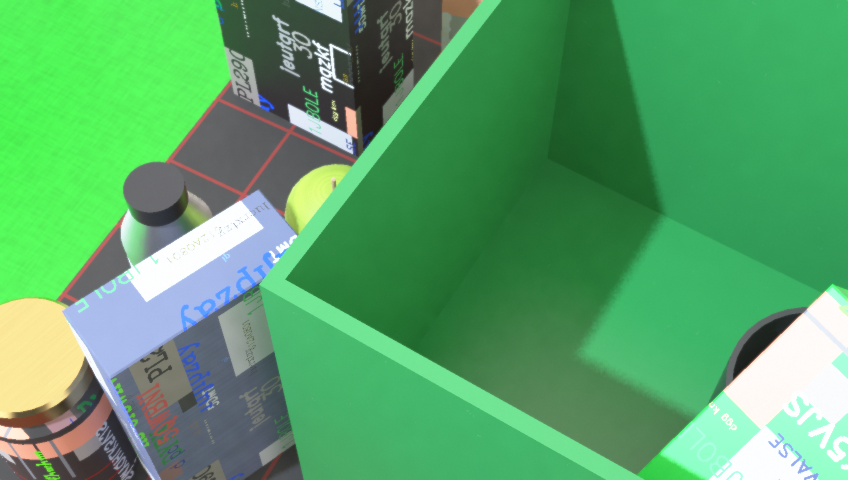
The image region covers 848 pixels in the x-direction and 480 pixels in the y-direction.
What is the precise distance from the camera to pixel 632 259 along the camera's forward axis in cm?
73.3

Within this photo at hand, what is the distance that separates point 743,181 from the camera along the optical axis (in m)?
0.683

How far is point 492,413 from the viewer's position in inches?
17.61

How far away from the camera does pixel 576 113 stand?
0.719 metres

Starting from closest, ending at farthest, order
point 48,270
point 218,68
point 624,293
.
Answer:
point 624,293 < point 48,270 < point 218,68

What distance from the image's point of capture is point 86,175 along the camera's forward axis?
5.506ft

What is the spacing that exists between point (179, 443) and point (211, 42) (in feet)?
4.225

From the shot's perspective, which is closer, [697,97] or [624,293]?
[697,97]

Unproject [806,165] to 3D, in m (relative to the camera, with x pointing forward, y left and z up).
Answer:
(0.646, -0.198, 0.039)

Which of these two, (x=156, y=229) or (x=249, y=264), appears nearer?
(x=249, y=264)

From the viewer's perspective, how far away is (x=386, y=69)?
74.7 cm

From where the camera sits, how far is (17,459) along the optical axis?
0.595 meters

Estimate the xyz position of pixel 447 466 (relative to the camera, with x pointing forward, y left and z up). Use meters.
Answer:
(0.514, -0.010, -0.093)

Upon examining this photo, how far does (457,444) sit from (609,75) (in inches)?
10.58

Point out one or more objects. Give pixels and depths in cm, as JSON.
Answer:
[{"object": "box", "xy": [194, 348], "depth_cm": 52.9}]

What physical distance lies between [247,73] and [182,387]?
10.98 inches

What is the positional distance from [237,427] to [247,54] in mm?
247

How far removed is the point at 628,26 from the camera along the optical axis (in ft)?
2.099
